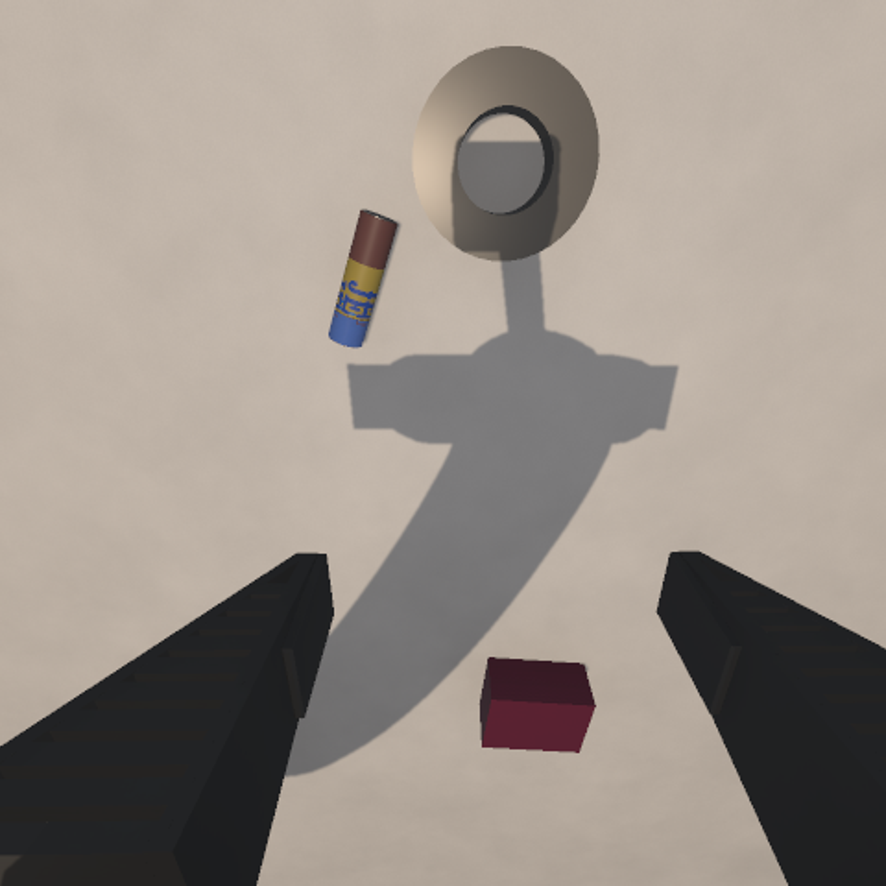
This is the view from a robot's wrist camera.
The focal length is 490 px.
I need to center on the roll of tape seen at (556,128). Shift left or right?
Right
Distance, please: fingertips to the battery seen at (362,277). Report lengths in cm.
13.1 cm
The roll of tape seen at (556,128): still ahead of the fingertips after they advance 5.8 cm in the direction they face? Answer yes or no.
Yes
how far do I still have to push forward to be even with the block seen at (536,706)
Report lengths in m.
0.109 m
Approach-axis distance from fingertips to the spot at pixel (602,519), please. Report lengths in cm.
13.3 cm
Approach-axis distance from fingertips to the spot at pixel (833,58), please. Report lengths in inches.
4.9 in
